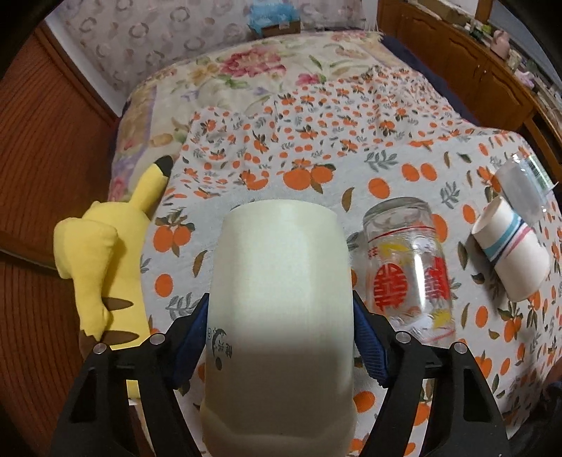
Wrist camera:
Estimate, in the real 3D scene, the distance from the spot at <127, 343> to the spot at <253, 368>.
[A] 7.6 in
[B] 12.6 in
[B]

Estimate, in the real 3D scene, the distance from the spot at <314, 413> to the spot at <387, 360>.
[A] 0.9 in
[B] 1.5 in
[B]

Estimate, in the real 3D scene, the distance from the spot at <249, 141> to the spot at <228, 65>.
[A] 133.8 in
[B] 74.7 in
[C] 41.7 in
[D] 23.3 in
[D]

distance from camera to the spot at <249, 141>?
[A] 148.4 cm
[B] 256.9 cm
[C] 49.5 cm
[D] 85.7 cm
[C]

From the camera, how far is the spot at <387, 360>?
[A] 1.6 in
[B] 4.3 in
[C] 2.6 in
[C]

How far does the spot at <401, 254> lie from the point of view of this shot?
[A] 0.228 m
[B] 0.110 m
[B]

